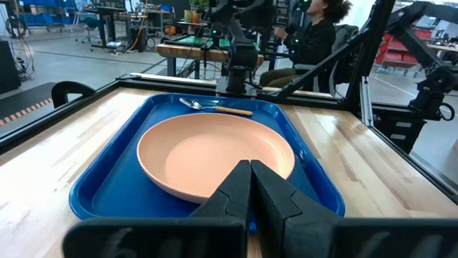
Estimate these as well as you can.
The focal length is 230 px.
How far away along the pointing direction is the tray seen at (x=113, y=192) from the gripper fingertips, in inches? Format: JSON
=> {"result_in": 6.5}
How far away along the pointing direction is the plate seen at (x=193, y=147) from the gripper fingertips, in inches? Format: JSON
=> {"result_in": 11.8}
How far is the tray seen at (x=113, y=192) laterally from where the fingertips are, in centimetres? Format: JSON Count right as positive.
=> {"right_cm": -16.9}
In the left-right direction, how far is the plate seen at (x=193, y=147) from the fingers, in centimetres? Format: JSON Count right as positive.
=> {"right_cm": -8.0}
